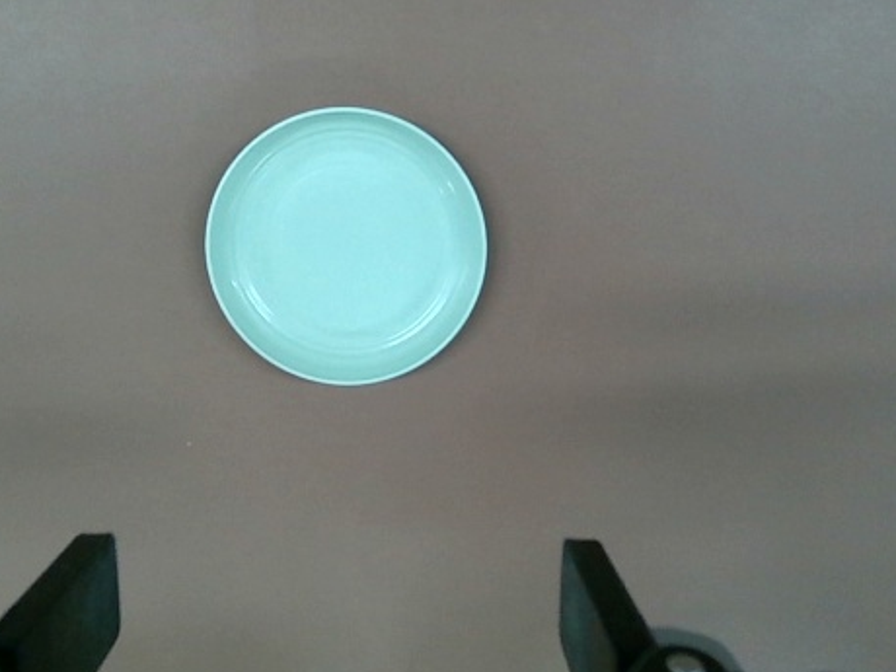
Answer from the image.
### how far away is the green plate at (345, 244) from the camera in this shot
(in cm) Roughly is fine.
It's about 55 centimeters away.

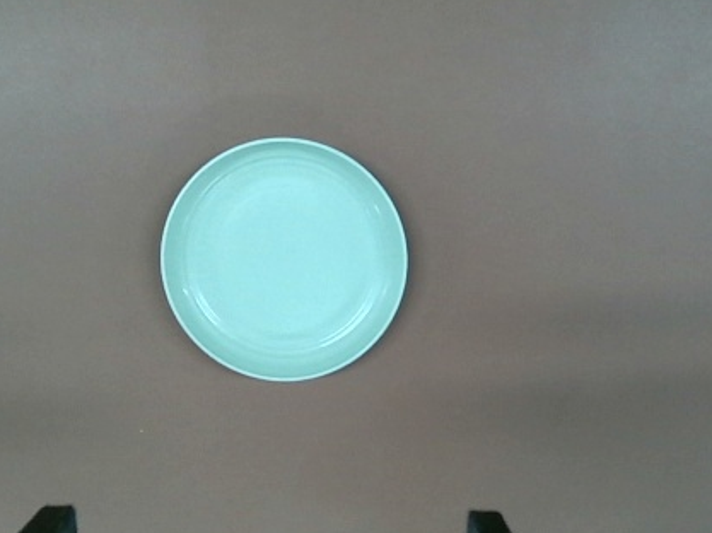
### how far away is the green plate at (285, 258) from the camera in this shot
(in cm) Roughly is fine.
It's about 55 centimeters away.

